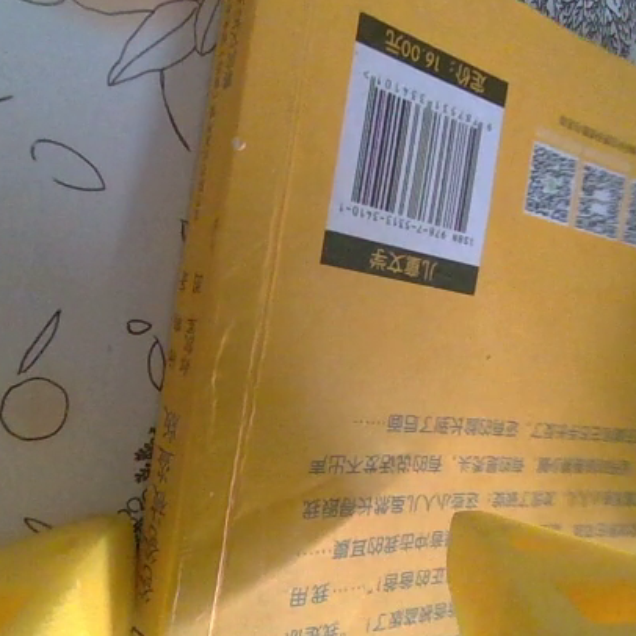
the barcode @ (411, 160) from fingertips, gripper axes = 2.0 cm right; 5.1 cm up; 3.4 cm forward
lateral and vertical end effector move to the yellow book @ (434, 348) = 2.5 cm right; 2.0 cm up
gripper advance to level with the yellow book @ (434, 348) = 2.6 cm
